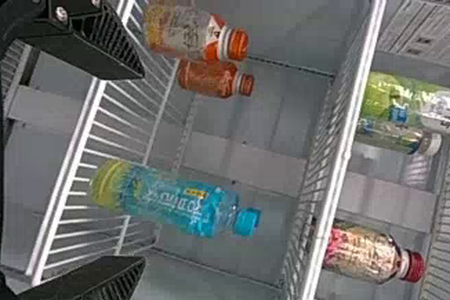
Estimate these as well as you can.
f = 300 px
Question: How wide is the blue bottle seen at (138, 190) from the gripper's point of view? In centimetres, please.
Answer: 5.3 cm

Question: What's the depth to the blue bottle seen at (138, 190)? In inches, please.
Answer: 14.0 in

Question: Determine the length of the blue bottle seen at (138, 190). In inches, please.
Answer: 8.1 in

